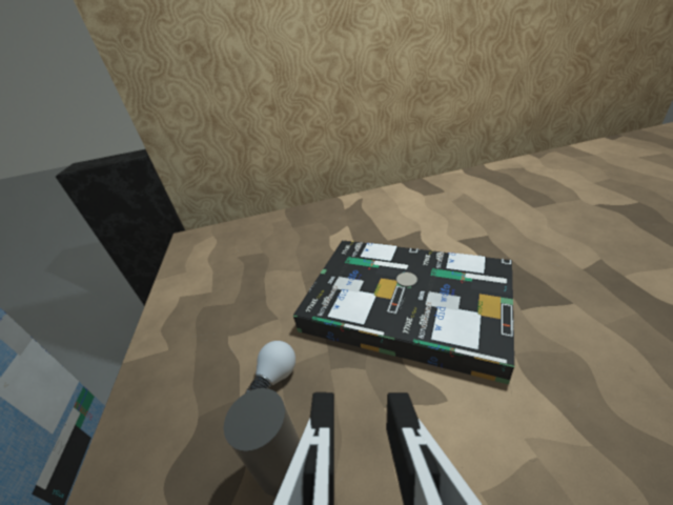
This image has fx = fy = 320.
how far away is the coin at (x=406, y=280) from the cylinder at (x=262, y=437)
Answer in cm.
21.3 cm
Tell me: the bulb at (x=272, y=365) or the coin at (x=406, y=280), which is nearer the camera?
the bulb
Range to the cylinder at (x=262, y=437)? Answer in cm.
18.7 cm
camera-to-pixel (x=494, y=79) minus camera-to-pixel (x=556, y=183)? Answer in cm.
10.1 cm
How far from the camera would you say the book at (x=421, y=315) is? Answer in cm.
30.7 cm
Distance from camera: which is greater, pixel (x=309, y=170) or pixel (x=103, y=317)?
pixel (x=103, y=317)
